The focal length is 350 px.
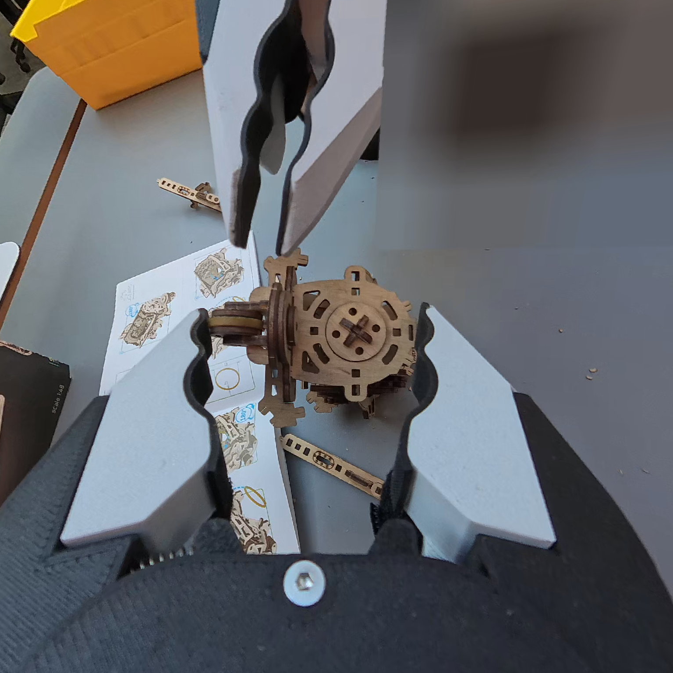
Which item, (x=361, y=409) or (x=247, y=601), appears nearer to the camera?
(x=247, y=601)

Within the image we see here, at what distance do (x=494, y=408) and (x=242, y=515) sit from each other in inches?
6.53

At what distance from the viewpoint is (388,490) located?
190 mm

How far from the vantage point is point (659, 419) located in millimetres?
181

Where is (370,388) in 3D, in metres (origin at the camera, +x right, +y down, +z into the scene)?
(0.015, 0.024, 0.162)

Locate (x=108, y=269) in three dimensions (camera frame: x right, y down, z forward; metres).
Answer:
(-0.224, -0.064, 0.333)

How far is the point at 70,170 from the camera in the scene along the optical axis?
431mm

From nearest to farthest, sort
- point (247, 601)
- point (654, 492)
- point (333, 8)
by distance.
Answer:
point (247, 601)
point (333, 8)
point (654, 492)

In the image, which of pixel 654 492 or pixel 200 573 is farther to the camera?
pixel 654 492

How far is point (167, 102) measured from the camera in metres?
0.434

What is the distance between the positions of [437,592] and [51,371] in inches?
12.99

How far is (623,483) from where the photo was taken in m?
0.174

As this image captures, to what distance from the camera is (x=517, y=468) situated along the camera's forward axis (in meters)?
0.072

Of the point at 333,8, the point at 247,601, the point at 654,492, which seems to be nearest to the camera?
the point at 247,601

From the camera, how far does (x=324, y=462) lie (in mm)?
208

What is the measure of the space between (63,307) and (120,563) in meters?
0.364

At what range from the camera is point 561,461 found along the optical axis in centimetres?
7.4

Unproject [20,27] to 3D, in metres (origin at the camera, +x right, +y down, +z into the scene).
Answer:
(-0.370, -0.359, 0.393)

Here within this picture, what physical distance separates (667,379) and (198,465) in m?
0.226

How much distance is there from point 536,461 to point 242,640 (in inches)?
2.43

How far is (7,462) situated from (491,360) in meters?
0.331

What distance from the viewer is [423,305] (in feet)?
0.465
